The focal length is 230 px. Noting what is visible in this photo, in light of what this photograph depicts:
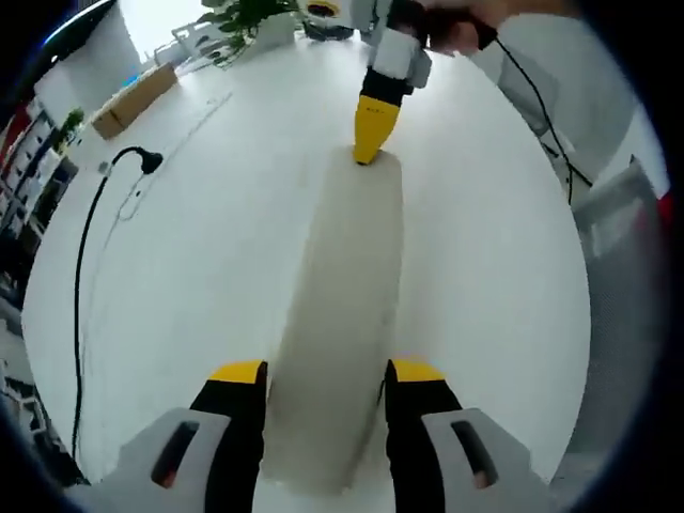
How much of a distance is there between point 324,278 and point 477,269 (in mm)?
126

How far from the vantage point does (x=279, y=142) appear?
8.74 inches

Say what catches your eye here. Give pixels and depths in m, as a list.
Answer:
- cutlery case (342, 322): 0.106 m
- white table (192, 277): 0.158 m

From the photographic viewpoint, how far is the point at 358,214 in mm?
134

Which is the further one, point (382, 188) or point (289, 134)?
point (289, 134)

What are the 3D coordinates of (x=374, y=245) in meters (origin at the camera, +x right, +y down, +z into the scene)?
(0.022, -0.007, 0.127)

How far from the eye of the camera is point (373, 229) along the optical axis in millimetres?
132

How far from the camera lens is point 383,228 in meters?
0.133

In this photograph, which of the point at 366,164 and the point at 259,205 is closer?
the point at 366,164

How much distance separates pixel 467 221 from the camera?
0.174 metres

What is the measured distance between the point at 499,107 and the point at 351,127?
37.1 cm

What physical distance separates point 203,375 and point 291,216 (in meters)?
0.141

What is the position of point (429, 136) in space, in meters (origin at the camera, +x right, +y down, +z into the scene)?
(0.112, -0.145, 0.224)

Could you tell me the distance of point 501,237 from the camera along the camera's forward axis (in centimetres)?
16.7

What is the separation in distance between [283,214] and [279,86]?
0.968 ft

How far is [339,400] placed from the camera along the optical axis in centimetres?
9.0

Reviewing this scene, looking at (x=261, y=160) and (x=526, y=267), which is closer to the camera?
(x=526, y=267)

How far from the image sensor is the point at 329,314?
0.107 m
